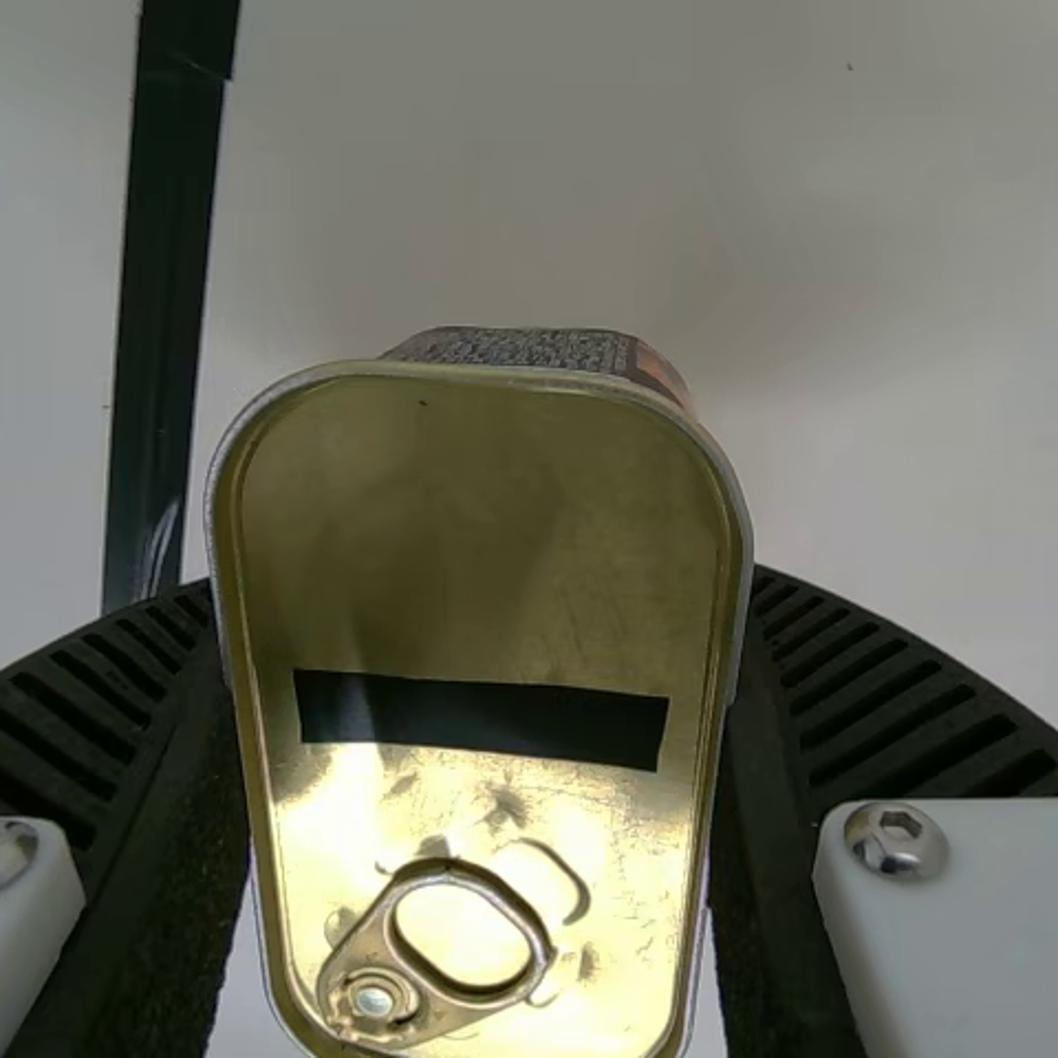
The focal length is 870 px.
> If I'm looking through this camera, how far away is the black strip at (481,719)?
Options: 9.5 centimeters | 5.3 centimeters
9.5 centimeters
